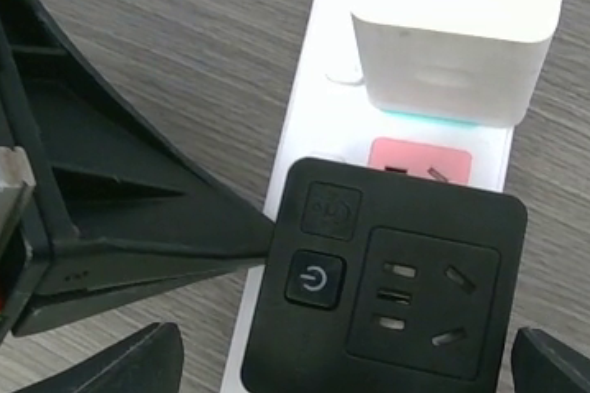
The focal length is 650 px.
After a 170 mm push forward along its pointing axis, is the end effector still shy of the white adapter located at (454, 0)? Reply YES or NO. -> NO
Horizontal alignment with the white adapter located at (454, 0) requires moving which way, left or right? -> right
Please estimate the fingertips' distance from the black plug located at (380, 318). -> 10 mm
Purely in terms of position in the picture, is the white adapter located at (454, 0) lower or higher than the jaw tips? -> higher
